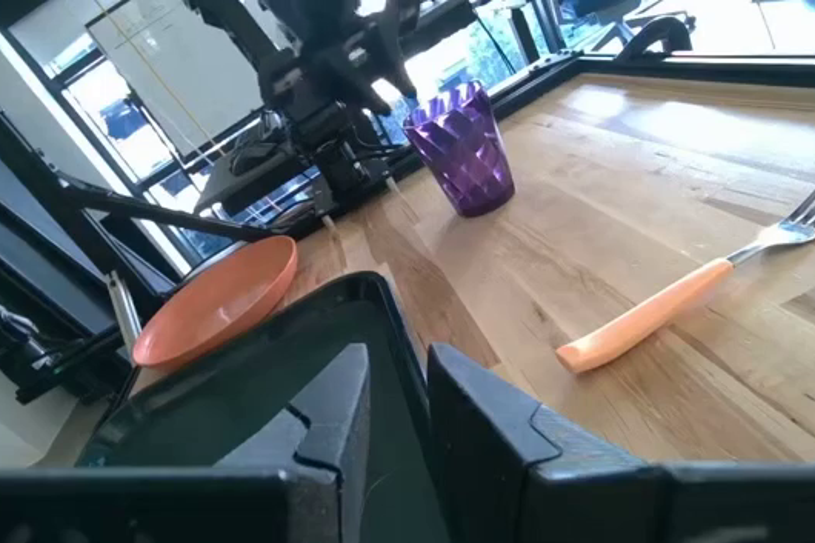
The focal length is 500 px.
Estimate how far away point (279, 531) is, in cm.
3.5
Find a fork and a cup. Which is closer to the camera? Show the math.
Fork: pixel (805, 225), depth ≈ 28.7 cm
Cup: pixel (449, 125), depth ≈ 46.3 cm
Depths: 28.7 < 46.3
Closer to the camera: fork
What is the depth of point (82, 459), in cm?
49.3
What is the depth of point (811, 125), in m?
0.355
